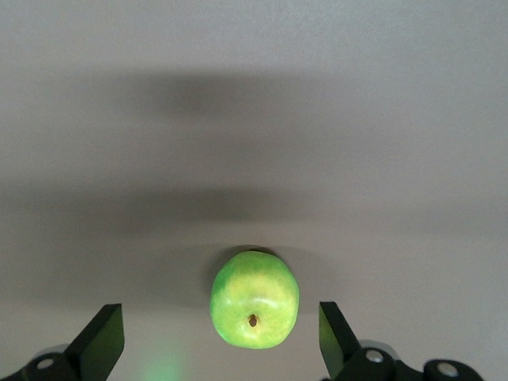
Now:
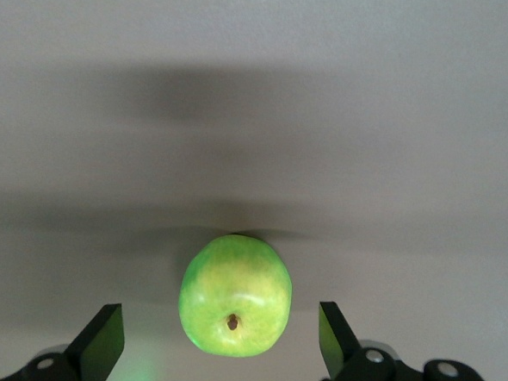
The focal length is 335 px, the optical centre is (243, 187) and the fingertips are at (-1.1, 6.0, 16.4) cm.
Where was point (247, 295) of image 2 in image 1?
[264, 299]
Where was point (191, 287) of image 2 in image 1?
[221, 293]
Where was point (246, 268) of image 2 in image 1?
[264, 278]
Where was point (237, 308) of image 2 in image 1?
[256, 309]
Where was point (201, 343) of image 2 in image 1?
[227, 337]
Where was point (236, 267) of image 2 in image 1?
[256, 278]
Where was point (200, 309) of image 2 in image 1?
[228, 310]
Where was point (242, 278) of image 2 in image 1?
[260, 286]
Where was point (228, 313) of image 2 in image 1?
[249, 313]
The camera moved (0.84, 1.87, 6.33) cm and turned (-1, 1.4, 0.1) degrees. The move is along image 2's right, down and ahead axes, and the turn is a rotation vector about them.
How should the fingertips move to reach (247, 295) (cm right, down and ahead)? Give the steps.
In image 1: (264, 299)
Lens distortion: small
Without the rotation = (264, 299) rotated by (1, -1.4, -0.1) degrees = (256, 292)
Disparity in x = 256 − 247 = 9 px, too small to triangulate
Estimated depth ≈ 21.0 cm
Right of the camera = (x − centre x) × depth / focal length = (247 − 243) × 21.0 / 335 = 0.3 cm
Down from the camera = (y − centre y) × depth / focal length = (295 − 187) × 21.0 / 335 = 6.8 cm
Offset = (right, down, depth) − fingertips = (0.3, 6.8, 21.0) − (-1.1, 6.0, 16.4) = (1.4, 0.8, 4.6) cm
Is that point where the fingertips would close? no
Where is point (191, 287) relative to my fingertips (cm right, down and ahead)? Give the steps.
In image 1: (221, 293)
Lens distortion: small
Without the rotation = (221, 293) rotated by (1, -1.4, -0.1) degrees = (213, 287)
Disparity in x = 213 − 191 = 22 px
Pixels from centre = 213 − 243 = -30 px
Depth = (focal length × move right − pixels from centre × move ahead) / disparity = (335 × 0.84 − (-30) × 6.33) / 22 = (281.4 − (-189.9)) / 22 = 471.3 / 22 = 21.4 cm
Right of the camera = (x − centre x) × depth / focal length = (191 − 243) × 21.4 / 335 = -3.3 cm
Down from the camera = (y − centre y) × depth / focal length = (287 − 187) × 21.4 / 335 = 6.4 cm
Offset = (right, down, depth) − fingertips = (-3.3, 6.4, 21.4) − (-1.1, 6.0, 16.4) = (-2.2, 0.4, 5.0) cm
Is that point where the fingertips would close? no
